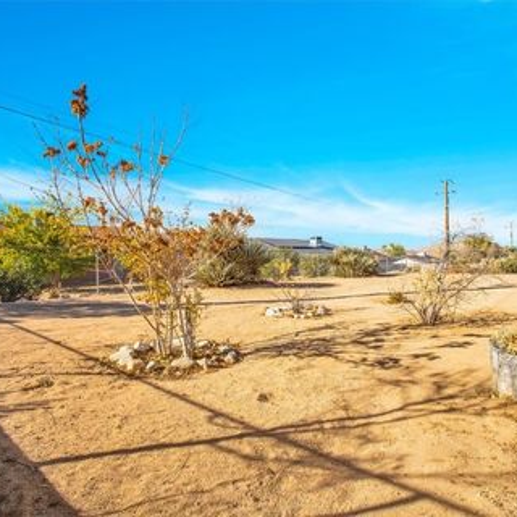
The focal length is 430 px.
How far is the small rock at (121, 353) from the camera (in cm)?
527.7
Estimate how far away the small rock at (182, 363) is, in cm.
501.6
